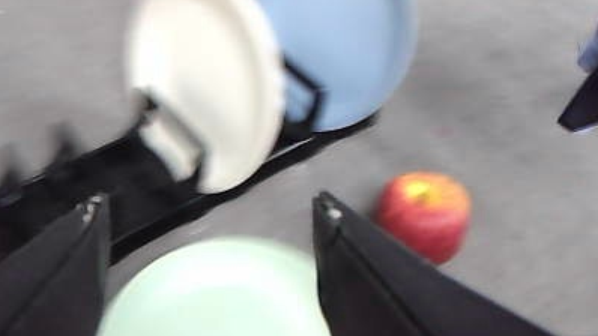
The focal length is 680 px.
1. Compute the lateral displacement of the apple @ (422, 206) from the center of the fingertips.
right: 16.7 centimetres
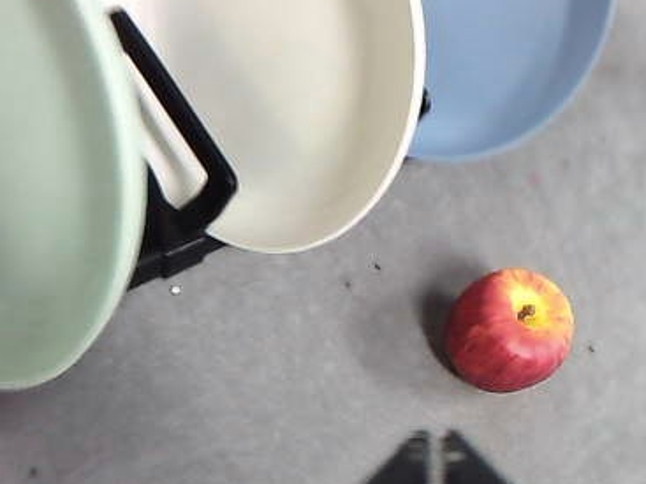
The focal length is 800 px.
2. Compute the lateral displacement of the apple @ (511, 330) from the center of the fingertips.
right: 4.2 centimetres
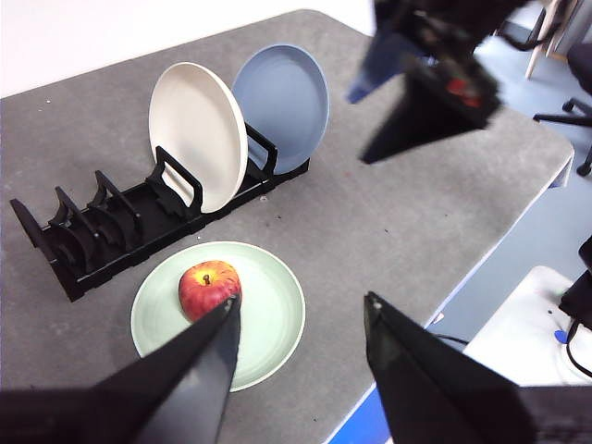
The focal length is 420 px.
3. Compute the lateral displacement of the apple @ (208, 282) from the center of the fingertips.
left: 10.4 centimetres
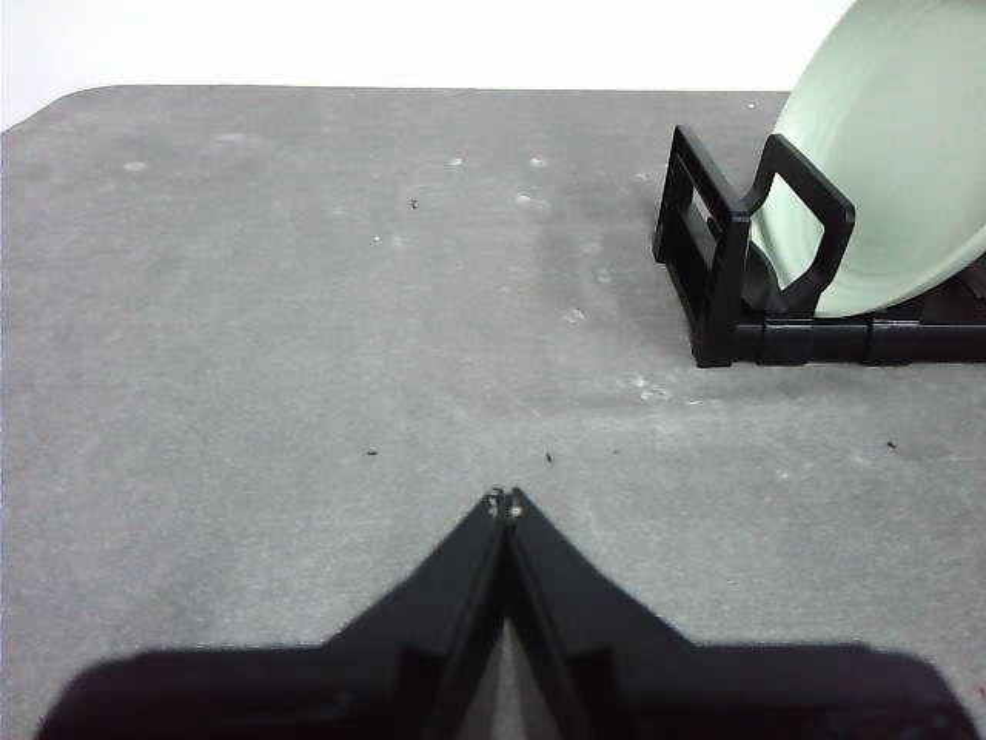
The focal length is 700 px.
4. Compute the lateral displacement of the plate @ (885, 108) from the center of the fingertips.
right: 19.8 centimetres
